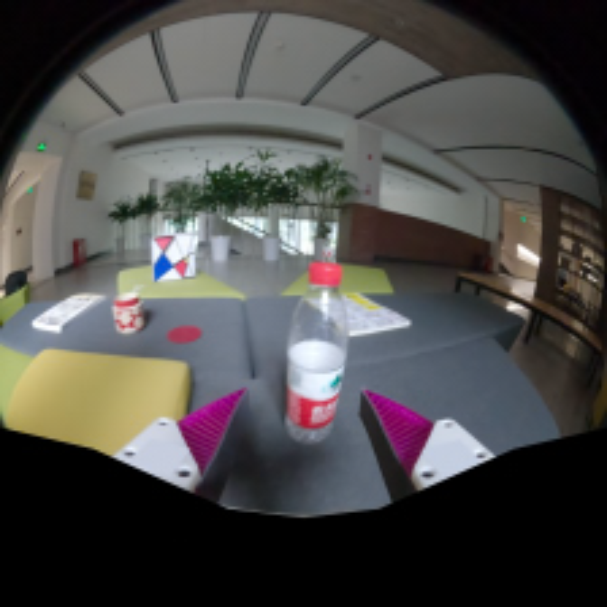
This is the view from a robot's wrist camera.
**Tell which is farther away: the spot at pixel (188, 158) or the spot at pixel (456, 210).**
the spot at pixel (456, 210)

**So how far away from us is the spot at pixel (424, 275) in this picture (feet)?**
13.7 feet

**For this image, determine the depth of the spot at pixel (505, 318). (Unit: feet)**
2.8 feet

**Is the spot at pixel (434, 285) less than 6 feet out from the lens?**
no

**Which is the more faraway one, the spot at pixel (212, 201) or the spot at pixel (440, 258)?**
the spot at pixel (440, 258)

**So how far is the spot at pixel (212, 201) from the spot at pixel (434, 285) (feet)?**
12.2 feet

